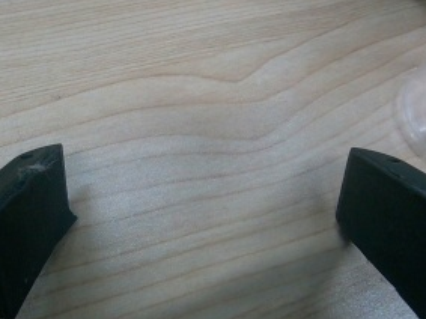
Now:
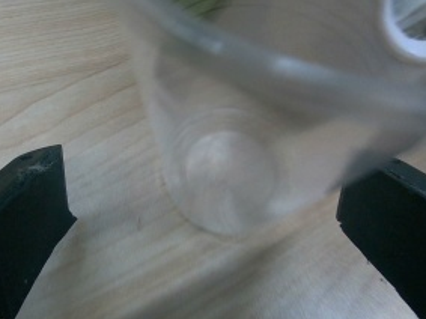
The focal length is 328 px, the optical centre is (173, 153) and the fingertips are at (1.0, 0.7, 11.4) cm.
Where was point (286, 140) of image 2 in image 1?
out of view
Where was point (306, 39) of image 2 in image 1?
out of view
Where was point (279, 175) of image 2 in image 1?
out of view
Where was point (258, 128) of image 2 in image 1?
out of view
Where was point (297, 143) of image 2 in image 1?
out of view
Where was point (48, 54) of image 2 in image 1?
[275, 12]
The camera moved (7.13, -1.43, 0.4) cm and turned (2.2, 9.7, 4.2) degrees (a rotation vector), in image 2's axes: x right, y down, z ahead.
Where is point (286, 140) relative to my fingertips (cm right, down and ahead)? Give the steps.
Same point in image 1: out of view, so can't triangulate
Depth by eye ≈ 11.4 cm
Right of the camera = (x − centre x) × depth ÷ focal length = (286 − 173) × 11.4 ÷ 328 = 3.9 cm
Down from the camera = (y − centre y) × depth ÷ focal length = (140 − 153) × 11.4 ÷ 328 = -0.5 cm
Offset = (right, down, depth) − fingertips = (3.9, -0.5, 11.4) − (1.0, 0.7, 11.4) = (2.9, -1.2, 0.0) cm
Between the fingers? maybe
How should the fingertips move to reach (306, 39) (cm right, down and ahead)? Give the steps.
Same point in image 1: out of view, so can't triangulate
Depth by eye ≈ 15.3 cm
Right of the camera = (x − centre x) × depth ÷ focal length = (306 − 173) × 15.3 ÷ 328 = 6.2 cm
Down from the camera = (y − centre y) × depth ÷ focal length = (39 − 153) × 15.3 ÷ 328 = -5.3 cm
Offset = (right, down, depth) − fingertips = (6.2, -5.3, 15.3) − (1.0, 0.7, 11.4) = (5.2, -6.0, 3.9) cm
Between the fingers? no
